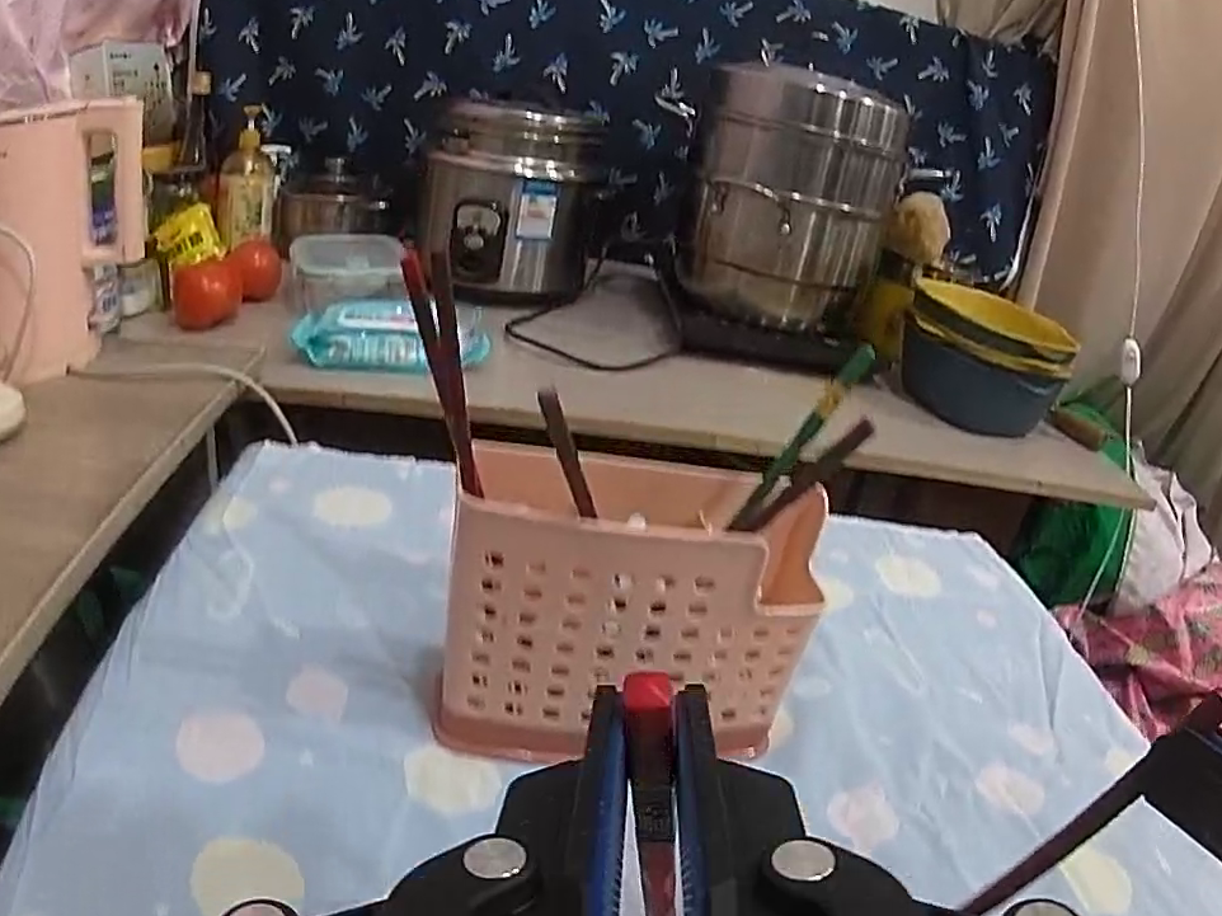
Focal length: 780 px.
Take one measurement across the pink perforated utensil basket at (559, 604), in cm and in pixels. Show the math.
Physical size ~ 17.9 cm
Edges: (449, 594), (811, 632)
Size in the image = sqrt((811 - 449)**2 + (632 - 594)**2) = 364 px
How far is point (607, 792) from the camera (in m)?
0.099
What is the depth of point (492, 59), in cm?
106.0
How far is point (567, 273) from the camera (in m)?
1.013
